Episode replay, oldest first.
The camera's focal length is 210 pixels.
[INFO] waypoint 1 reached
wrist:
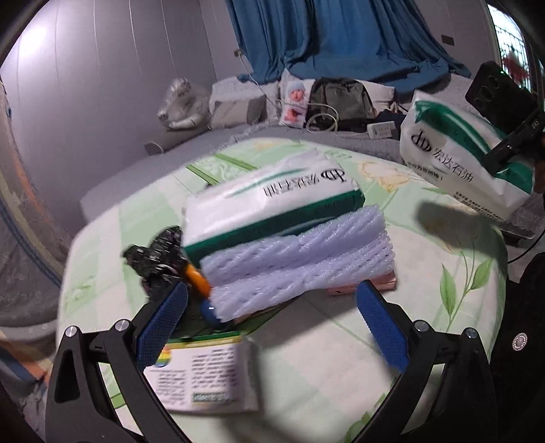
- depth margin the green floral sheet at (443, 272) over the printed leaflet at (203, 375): 0.04 m
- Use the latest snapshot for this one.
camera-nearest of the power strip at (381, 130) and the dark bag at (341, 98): the power strip
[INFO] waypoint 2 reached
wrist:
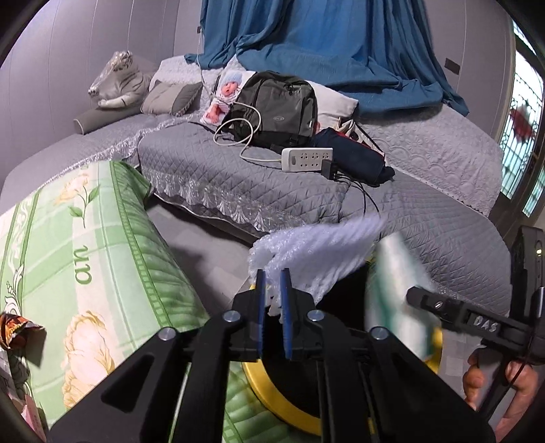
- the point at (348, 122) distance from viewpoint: 0.87 m
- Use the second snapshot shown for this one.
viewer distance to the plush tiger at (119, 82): 1.05 m
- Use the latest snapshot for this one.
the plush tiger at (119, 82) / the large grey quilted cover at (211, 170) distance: 1.43 m
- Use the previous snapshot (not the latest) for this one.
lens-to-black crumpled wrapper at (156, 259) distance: 0.21 m
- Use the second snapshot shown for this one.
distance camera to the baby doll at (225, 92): 1.00 m
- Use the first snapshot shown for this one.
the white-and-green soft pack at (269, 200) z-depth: 0.15 m
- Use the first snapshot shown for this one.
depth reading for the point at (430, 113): 0.12 m
